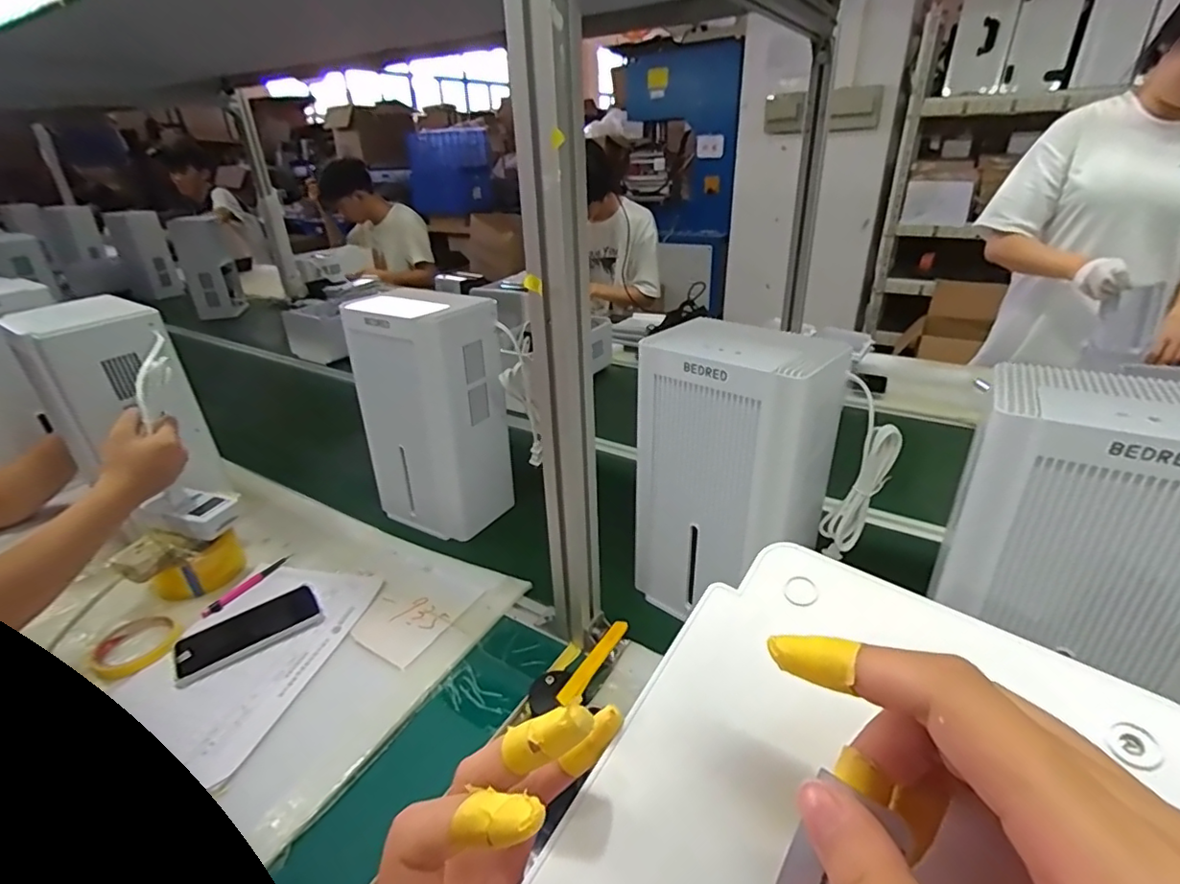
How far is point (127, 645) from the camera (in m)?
0.695
